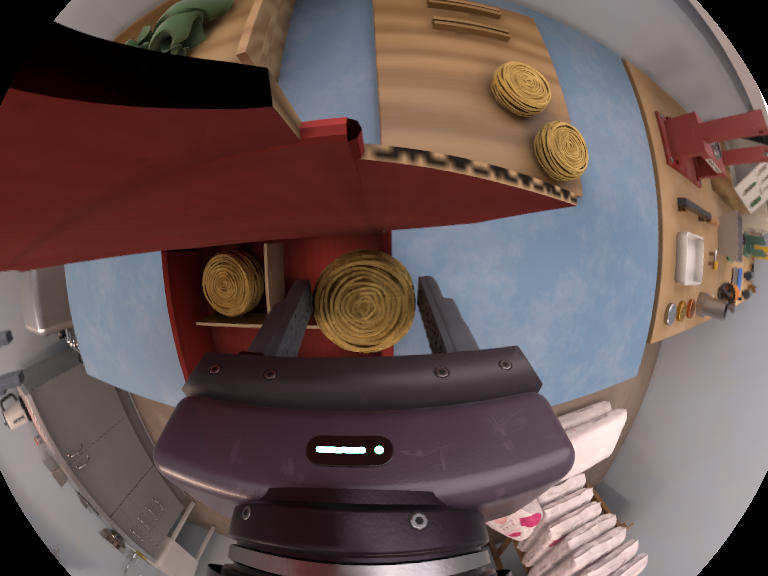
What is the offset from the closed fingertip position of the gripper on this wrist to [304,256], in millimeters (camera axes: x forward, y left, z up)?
(78, 65, 33)

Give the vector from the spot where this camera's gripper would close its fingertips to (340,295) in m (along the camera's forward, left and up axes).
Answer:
(-0.015, 0.013, -0.002)

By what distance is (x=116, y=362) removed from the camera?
26.2cm

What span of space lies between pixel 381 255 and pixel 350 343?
0.062 meters

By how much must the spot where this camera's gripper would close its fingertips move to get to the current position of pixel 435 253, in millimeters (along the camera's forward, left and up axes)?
(83, -63, 36)

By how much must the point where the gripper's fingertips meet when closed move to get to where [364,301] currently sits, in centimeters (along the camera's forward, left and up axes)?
(-1.5, -0.1, -0.6)

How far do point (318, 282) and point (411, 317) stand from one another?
60mm

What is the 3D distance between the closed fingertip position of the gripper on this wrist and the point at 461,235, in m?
0.133

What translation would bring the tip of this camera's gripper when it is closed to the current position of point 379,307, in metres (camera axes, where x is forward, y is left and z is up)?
(-0.013, -0.010, -0.009)

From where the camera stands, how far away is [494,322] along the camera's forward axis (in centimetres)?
26.1

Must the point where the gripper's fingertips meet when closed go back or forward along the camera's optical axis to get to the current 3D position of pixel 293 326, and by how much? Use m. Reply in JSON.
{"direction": "back", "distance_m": 0.045}

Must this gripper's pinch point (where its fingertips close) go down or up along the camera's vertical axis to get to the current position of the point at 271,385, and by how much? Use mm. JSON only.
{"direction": "down", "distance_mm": 25}

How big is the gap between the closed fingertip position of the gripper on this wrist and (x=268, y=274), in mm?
97

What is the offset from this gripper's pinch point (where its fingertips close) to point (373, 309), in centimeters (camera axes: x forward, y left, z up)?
(-1.3, -0.6, -1.0)

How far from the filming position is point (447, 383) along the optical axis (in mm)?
66

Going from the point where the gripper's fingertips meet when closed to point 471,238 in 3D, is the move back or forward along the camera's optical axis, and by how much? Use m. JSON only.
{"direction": "forward", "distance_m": 0.082}

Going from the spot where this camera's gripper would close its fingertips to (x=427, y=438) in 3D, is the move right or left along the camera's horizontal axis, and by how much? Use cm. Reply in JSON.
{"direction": "right", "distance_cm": 2.2}

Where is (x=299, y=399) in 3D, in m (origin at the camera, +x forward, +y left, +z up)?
(0.061, 0.022, -0.029)

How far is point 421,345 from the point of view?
263mm
